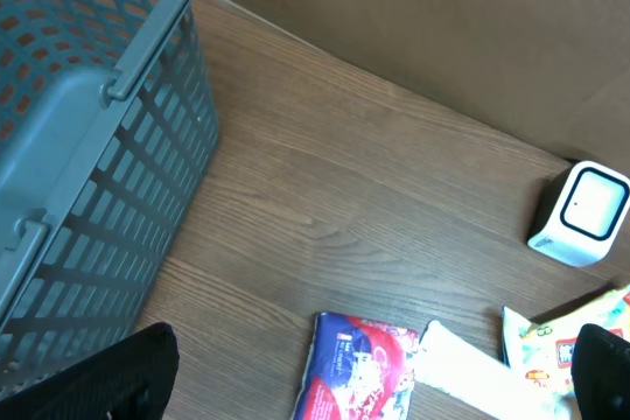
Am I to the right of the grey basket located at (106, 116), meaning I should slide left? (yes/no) yes
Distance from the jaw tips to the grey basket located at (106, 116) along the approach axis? approximately 184 mm
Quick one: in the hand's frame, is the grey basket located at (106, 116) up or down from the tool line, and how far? 18 mm up
